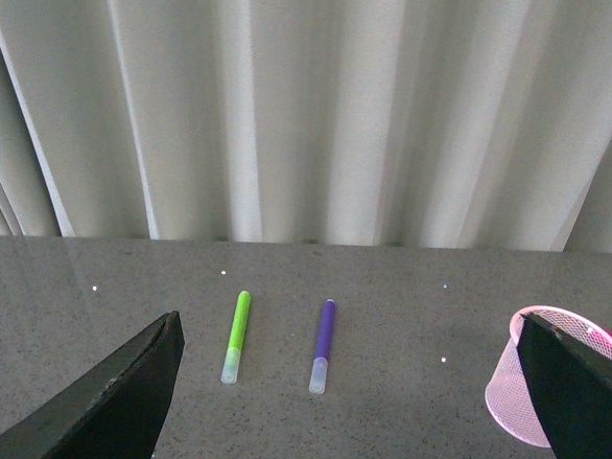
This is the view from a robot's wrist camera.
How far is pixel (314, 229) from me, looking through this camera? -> It's 68.6 cm away.
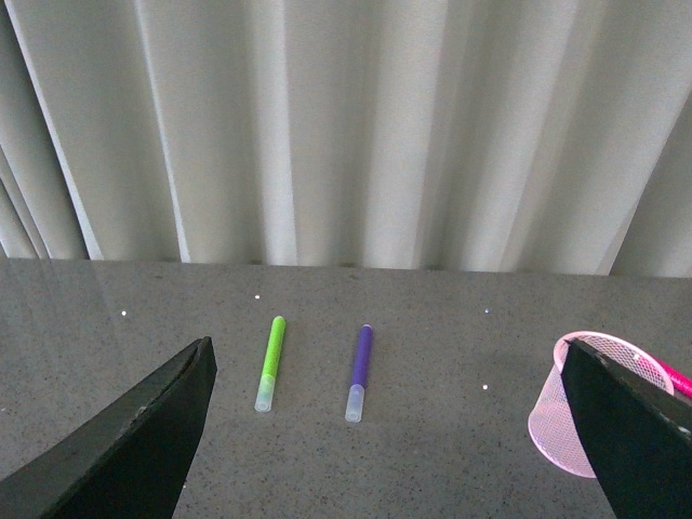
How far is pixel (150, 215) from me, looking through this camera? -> It's 66.3 cm away.
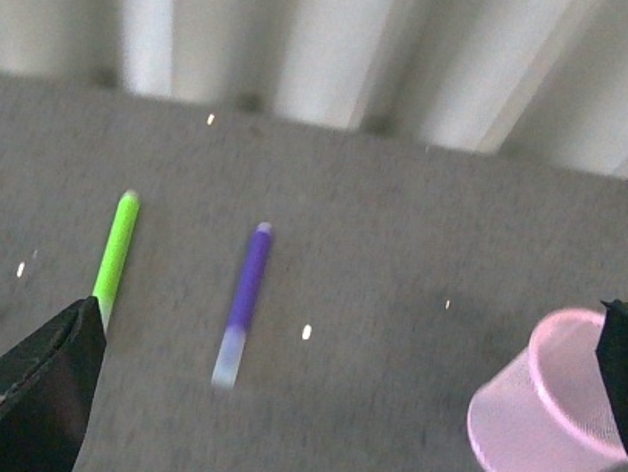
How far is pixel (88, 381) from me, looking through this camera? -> It's 9.5 cm away.
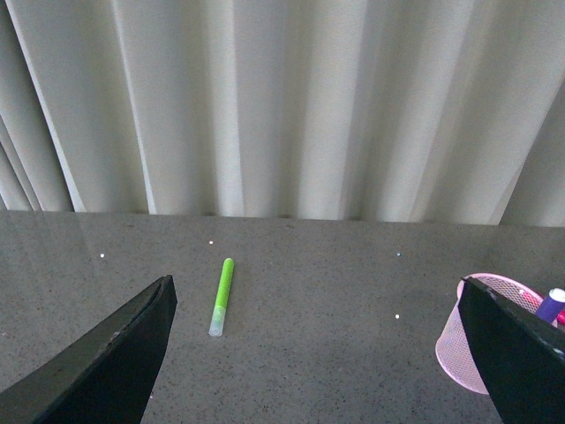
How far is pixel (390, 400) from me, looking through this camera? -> It's 37.0 cm away.
